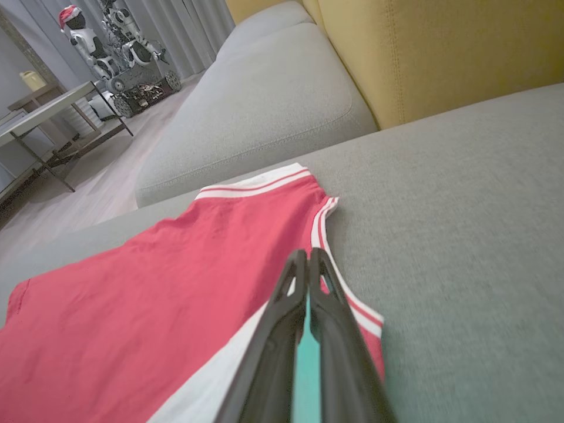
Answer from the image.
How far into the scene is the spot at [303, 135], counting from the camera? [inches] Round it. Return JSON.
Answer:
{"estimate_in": 23}
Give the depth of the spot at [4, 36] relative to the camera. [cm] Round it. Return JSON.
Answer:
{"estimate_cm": 288}
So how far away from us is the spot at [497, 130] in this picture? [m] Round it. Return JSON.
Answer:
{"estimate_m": 0.30}
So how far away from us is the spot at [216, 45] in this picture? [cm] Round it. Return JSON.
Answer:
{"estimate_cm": 350}
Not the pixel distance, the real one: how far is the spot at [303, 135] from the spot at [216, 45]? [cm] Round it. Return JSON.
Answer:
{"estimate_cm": 349}
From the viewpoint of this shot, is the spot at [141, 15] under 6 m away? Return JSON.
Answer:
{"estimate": true}
